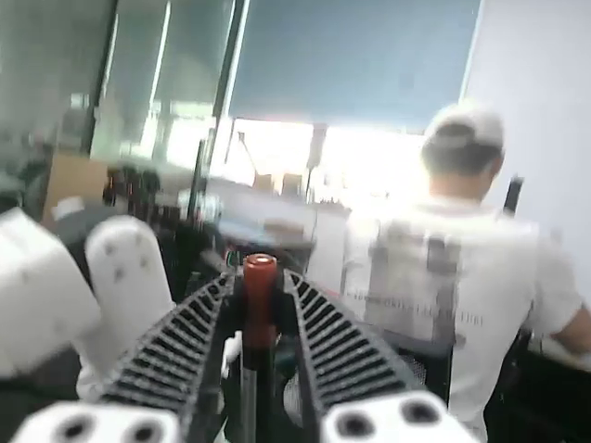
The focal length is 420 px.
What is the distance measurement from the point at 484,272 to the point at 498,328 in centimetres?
10.5

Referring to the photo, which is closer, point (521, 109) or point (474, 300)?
point (474, 300)

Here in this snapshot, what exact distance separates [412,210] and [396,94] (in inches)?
63.83

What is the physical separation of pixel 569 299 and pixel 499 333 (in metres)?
0.14

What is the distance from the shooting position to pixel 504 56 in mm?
1969

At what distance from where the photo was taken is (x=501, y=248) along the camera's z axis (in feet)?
2.48

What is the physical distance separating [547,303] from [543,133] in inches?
53.19

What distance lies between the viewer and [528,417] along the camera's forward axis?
4.283 ft

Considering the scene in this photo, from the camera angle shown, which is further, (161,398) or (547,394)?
(547,394)

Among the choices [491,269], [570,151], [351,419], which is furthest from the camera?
[570,151]

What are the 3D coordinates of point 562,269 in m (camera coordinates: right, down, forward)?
(0.476, 0.085, 0.762)

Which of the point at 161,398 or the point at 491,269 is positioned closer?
the point at 161,398

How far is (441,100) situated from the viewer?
2157 mm

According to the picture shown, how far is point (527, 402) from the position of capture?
4.295 ft

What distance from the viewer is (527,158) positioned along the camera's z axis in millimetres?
1874

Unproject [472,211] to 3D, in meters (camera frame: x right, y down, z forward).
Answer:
(0.343, -0.019, 0.824)

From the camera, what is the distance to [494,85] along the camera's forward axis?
198.1 cm

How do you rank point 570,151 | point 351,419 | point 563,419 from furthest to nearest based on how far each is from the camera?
point 570,151 → point 563,419 → point 351,419

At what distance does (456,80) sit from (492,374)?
1.73 m

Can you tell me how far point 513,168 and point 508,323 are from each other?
134.8 centimetres

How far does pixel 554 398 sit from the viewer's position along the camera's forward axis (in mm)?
1280

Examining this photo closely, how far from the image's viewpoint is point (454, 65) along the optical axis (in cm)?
214.0

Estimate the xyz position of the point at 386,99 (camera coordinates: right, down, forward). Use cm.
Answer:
(49.8, -66.9, 231.1)
